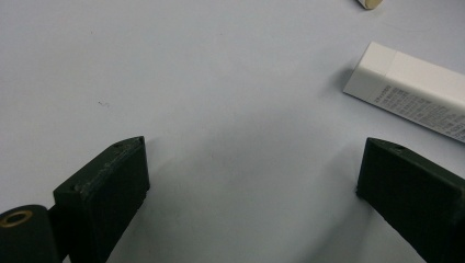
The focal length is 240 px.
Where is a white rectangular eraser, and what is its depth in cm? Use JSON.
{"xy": [400, 83], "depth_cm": 10.0}
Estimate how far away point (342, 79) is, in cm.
12.5
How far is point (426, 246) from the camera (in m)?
0.064
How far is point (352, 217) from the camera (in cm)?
9.5
